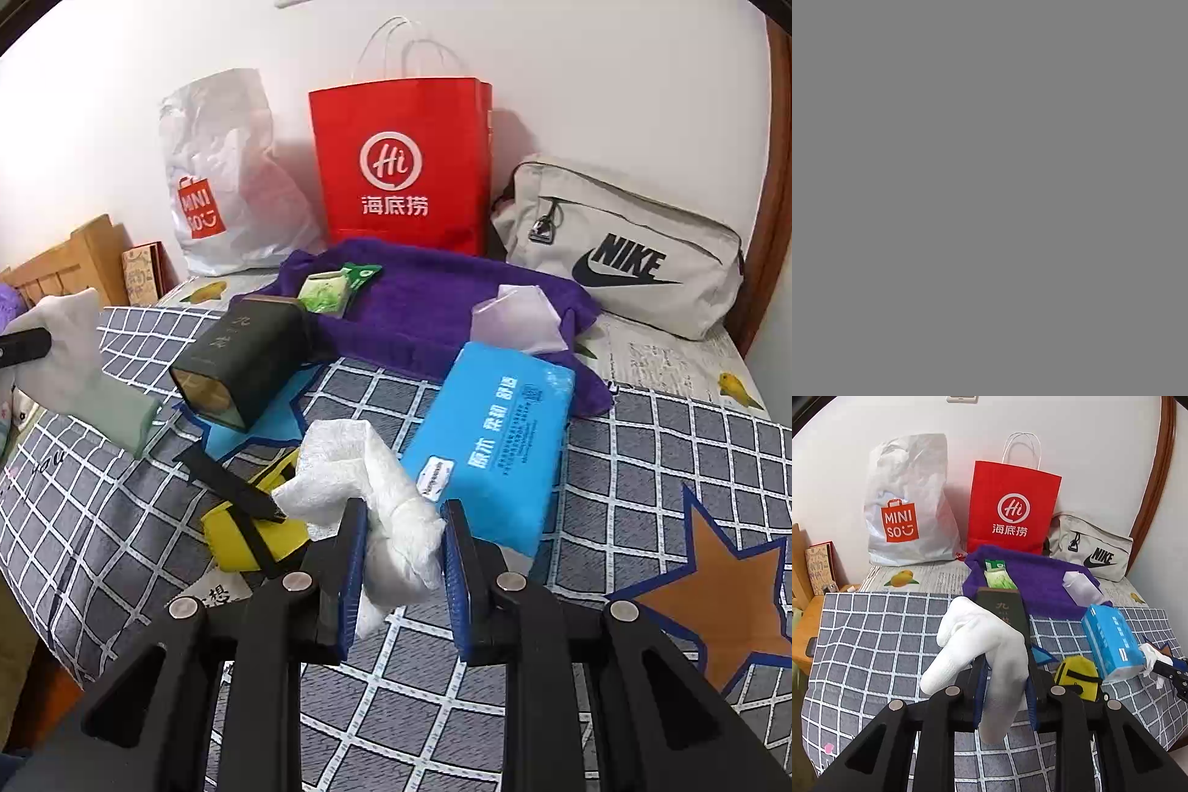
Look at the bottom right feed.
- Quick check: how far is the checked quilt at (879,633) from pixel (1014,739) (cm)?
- Around 28.3 cm.
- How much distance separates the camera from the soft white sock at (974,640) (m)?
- Around 0.101 m.
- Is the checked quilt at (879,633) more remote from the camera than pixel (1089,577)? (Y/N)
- N.
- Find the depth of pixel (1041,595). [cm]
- Around 42.7 cm.
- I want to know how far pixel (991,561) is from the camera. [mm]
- Around 503 mm.
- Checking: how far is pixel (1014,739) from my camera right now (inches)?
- Around 7.6 in.
